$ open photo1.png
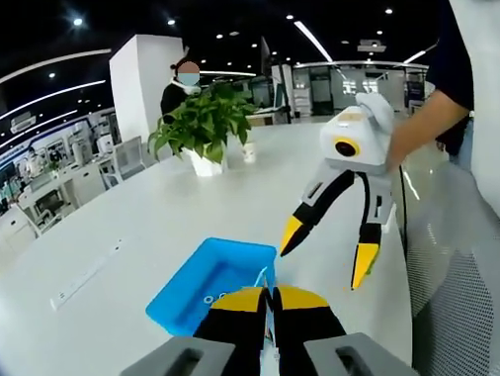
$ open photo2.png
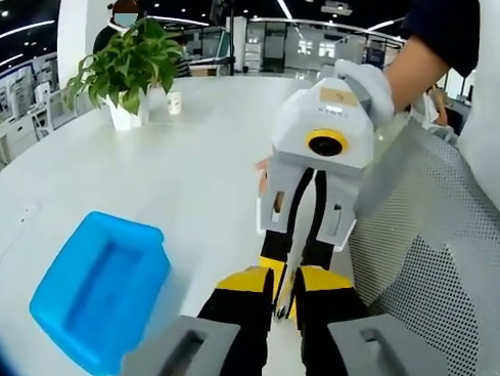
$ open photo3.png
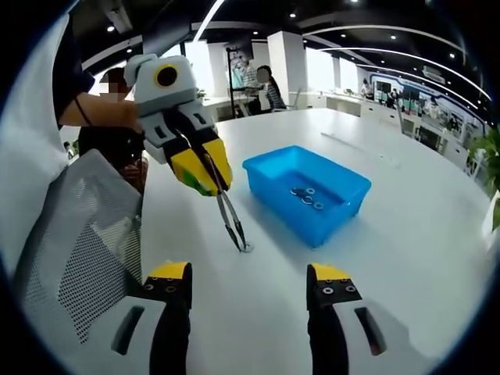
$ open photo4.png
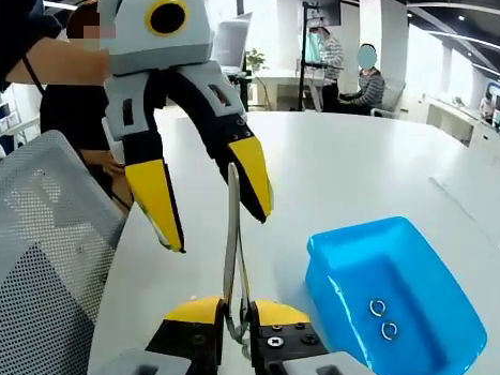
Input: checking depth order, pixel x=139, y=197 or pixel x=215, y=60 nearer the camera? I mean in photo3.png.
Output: pixel x=139, y=197
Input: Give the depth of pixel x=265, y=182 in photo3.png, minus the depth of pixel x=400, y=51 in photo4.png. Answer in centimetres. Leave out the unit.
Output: -277.4
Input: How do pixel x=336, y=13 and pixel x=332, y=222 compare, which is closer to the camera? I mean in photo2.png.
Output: pixel x=332, y=222
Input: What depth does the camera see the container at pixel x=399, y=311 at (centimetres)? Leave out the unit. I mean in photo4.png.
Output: 15.7
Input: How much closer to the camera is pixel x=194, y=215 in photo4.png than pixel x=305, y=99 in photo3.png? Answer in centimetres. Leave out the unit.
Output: 293.7
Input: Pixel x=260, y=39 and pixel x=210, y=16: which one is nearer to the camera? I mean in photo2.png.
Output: pixel x=210, y=16
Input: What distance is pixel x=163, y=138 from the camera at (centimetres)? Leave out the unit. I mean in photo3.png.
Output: 13.5
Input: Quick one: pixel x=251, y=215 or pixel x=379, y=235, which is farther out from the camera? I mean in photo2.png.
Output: pixel x=251, y=215
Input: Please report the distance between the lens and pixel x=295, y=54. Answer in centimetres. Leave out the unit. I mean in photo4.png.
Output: 346.6
